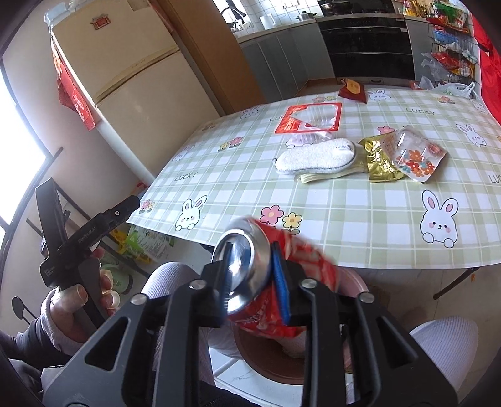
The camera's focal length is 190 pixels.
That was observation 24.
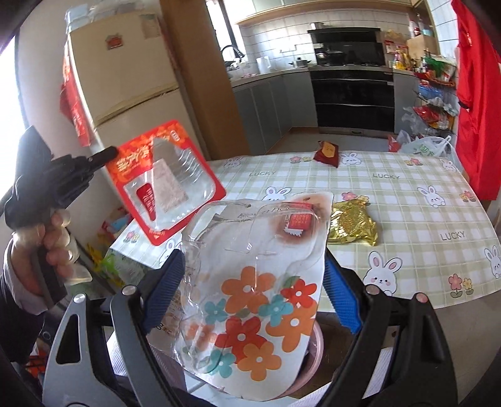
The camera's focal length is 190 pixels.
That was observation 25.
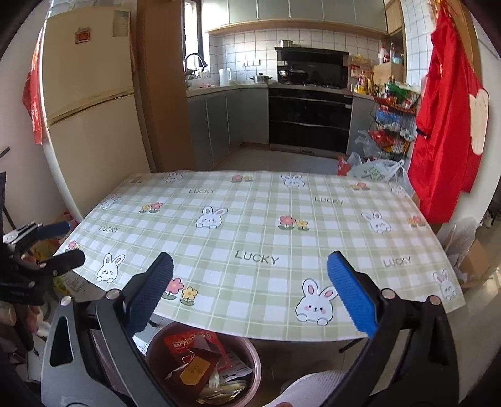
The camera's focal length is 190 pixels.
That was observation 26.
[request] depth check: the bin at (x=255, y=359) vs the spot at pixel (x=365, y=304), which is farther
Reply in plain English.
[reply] My answer is the bin at (x=255, y=359).
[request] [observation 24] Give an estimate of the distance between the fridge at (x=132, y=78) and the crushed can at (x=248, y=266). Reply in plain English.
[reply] roughly 838 mm
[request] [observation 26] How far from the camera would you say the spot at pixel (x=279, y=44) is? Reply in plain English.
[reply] It's roughly 1901 mm from the lens.
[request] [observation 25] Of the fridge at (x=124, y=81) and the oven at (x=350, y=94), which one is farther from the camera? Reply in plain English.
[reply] The oven.
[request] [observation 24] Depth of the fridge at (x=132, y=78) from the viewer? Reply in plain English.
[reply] I'd say 550 mm.
